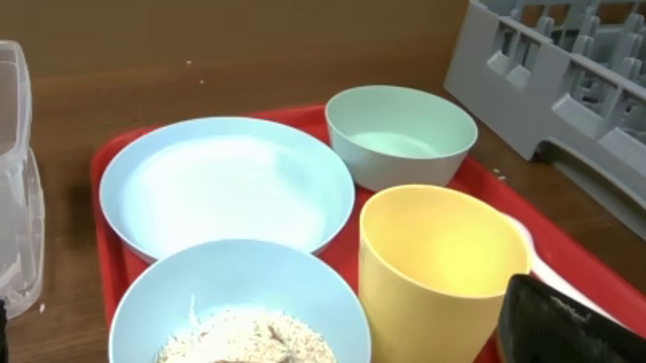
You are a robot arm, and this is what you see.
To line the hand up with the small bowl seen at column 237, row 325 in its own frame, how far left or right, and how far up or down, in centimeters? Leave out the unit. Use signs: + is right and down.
[-0.7, 15.6]

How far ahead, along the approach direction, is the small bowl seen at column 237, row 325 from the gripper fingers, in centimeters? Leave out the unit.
13.5

